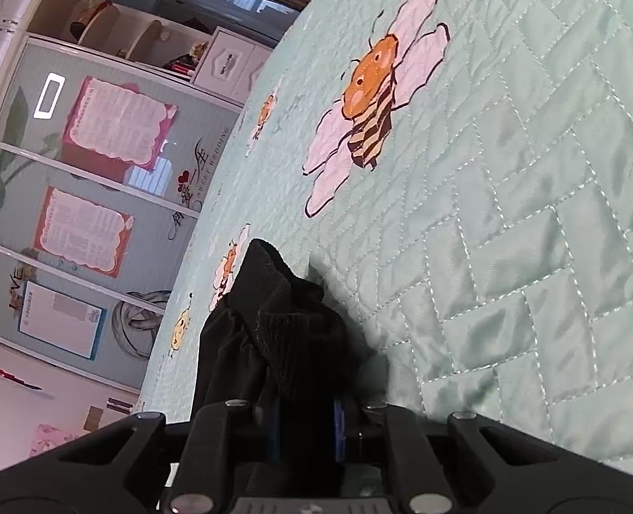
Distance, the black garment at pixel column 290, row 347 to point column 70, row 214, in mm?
About 2633 mm, straight-line.

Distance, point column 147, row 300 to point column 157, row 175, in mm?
About 828 mm, straight-line.

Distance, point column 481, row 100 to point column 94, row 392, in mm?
About 2992 mm, straight-line.

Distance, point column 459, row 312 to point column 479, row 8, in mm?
About 136 mm, straight-line.

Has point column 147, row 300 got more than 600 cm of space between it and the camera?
no

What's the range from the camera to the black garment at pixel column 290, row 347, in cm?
The depth is 12.0 cm.

